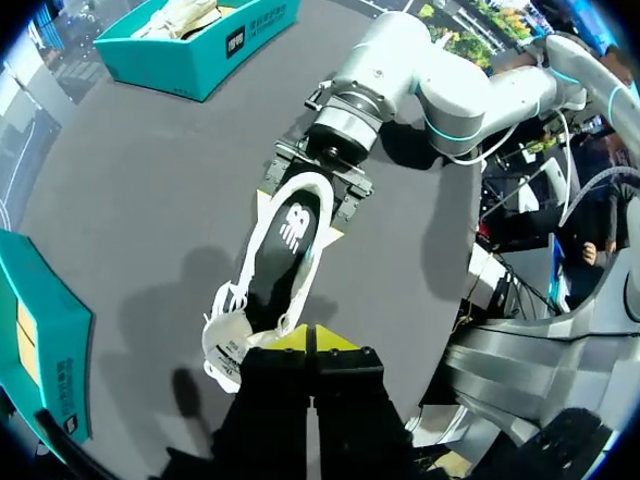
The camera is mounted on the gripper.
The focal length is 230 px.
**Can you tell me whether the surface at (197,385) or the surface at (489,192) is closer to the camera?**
The surface at (197,385)

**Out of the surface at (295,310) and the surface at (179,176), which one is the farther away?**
The surface at (179,176)

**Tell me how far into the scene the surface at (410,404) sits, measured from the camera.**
34.1 centimetres

